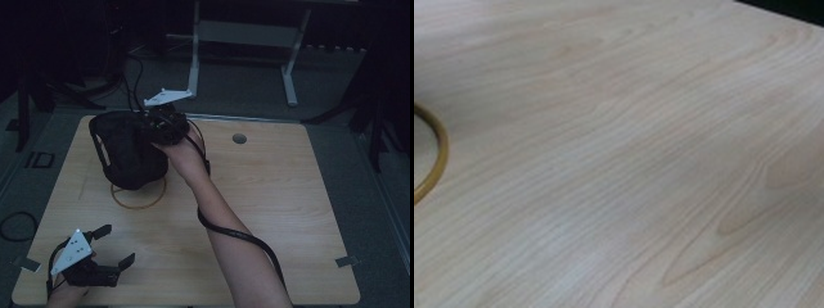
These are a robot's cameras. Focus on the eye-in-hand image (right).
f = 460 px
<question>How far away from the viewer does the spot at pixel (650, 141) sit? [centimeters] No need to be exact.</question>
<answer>31 centimeters.</answer>
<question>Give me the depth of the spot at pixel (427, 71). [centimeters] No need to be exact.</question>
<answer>35 centimeters.</answer>
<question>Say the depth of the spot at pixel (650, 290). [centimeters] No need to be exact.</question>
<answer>20 centimeters.</answer>
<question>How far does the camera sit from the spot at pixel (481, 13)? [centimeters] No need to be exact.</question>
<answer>48 centimeters.</answer>
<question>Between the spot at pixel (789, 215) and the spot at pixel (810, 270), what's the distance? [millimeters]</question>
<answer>41 millimeters.</answer>
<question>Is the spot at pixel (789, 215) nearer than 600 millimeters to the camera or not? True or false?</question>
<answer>True.</answer>
